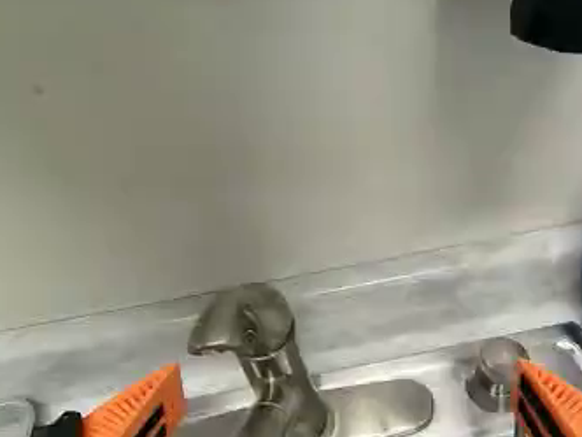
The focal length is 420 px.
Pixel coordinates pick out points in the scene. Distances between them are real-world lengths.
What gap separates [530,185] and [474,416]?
0.22 meters

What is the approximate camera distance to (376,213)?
0.37 meters

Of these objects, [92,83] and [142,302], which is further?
[142,302]

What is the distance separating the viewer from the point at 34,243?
1.184 feet

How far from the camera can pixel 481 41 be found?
0.28 meters

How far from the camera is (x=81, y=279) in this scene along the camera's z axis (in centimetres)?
39.0

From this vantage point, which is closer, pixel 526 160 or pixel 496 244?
pixel 526 160

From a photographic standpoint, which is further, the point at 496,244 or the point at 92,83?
the point at 496,244

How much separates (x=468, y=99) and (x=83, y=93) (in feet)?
0.85

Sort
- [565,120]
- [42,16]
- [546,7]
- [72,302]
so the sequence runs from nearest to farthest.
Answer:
1. [546,7]
2. [42,16]
3. [565,120]
4. [72,302]

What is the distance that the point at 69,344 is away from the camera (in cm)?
40.6

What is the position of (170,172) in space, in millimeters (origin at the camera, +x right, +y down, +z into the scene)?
(-87, -32, 330)

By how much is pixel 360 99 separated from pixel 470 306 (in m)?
0.25

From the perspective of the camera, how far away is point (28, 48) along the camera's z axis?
0.27m

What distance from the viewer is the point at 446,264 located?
394 mm

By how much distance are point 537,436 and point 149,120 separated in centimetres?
28.9

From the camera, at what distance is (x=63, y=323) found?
1.367ft

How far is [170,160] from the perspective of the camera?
32.4 cm

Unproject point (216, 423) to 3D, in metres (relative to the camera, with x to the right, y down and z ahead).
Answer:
(-0.074, 0.203, 0.401)

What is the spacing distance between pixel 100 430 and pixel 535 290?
42.6cm

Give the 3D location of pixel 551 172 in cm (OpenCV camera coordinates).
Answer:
(23.3, -4.1, 35.5)

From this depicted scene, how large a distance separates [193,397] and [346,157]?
0.958ft

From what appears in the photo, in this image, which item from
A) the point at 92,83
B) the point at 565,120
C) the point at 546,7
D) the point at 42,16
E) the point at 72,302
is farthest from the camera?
the point at 72,302
